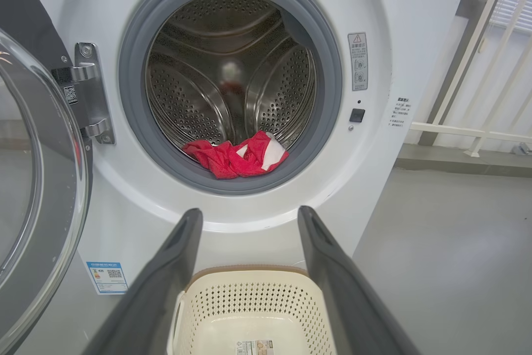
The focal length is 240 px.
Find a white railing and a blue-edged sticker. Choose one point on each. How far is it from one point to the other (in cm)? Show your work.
White railing: pixel (516, 132), depth ≈ 142.2 cm
Blue-edged sticker: pixel (107, 272), depth ≈ 52.4 cm
Offset in the image plane ≈ 204.0 cm
Depth offset = 142.2 − 52.4 = 89.8 cm
Total distance = √(offset in the image plane² + depth offset²) = √(204.0² + 89.8²) = 222.9 cm
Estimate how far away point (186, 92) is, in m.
0.693
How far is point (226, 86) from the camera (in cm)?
67.3
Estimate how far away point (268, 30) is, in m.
0.583
